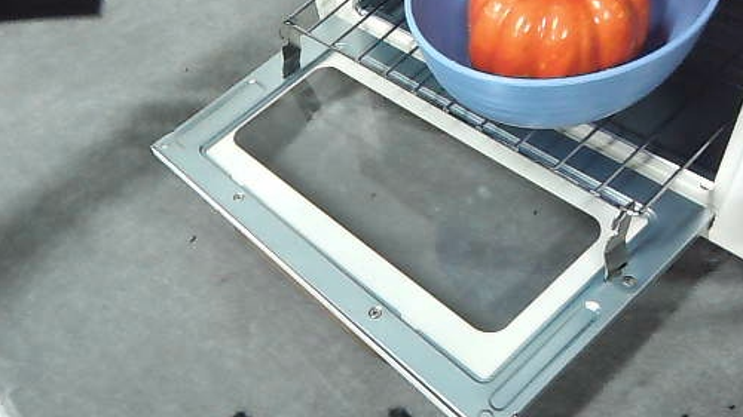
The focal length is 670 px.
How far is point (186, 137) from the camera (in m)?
0.44
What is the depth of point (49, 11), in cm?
34.2
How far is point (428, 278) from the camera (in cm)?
39.1
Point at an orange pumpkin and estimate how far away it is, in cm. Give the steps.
Location: (560, 6)
Opposite edges: (470, 5), (648, 5)
Span in pixels = 648 - 470 = 178 px
Actual span ~ 7.8 cm
Distance from the camera = focal length * actual span / span in pixels = 670 * 7.8 / 178 = 29.4 cm
